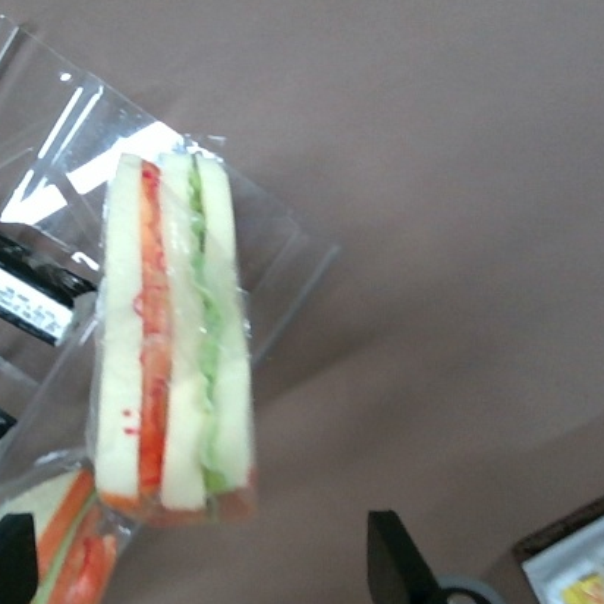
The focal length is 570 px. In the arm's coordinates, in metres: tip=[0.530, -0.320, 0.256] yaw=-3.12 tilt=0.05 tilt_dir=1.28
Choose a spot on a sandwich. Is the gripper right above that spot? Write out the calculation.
Sandwich: at (172, 453)
Spot straight below the gripper: (210, 498)
Gap right in the image ≈ -0.011 m
Gap up in the image ≈ 0.012 m
Image right, in the arm's axes = (cos(yaw), sin(yaw)) = (cos(-3.12), sin(-3.12)) = (-1.000, -0.022)
Image up, in the arm's axes = (-sin(yaw), cos(yaw)) = (0.022, -1.000)
Move = gap right × image right + gap up × image up = -0.011 × (-1.000, -0.022) + 0.012 × (0.022, -1.000) = (0.011, -0.012) m
Goal = tip + move = (0.530, -0.320) + (0.011, -0.012) = (0.541, -0.332) m
Distance to move = √(0.011² + (-0.012)²) = 0.016 m
Lined up (within 0.02 m)? 0.016 < 0.02, so yes
